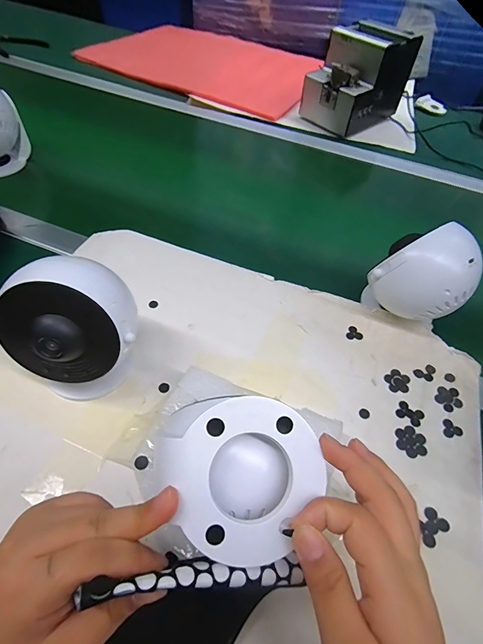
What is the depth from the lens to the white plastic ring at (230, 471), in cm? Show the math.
Edge pixels: (154, 476), (327, 476)
Actual size parallel to the image plane ≈ 9.9 cm
Size in the image = 327 - 154 = 173 px
Focal length ≈ 350 px
Distance from the camera = focal length · actual size / size in the image = 350 · 9.9 / 173 = 20.0 cm
